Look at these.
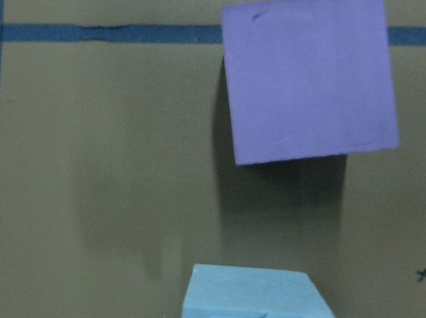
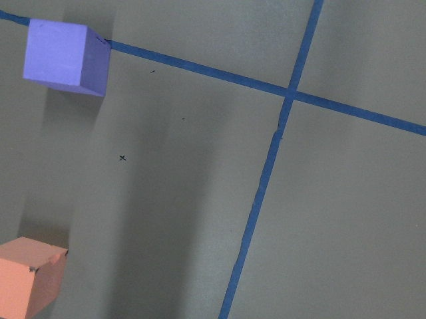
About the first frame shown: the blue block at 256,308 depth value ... 5.4 inches
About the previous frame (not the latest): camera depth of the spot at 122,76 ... 7.5 inches
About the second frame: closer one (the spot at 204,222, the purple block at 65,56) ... the purple block at 65,56
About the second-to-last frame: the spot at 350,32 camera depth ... 5.1 inches
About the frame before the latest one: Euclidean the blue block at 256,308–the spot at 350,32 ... 4.1 inches
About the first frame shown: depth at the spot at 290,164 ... 7.5 inches
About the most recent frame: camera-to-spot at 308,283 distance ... 14.1 inches
